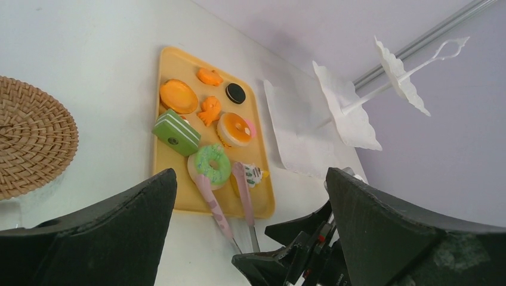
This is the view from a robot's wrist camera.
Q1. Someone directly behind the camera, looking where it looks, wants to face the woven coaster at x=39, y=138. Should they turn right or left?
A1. left

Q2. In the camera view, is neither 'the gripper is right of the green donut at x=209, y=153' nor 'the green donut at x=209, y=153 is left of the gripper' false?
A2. yes

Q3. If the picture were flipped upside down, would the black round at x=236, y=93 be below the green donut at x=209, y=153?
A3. yes

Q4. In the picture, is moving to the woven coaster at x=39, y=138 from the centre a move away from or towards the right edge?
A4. away from

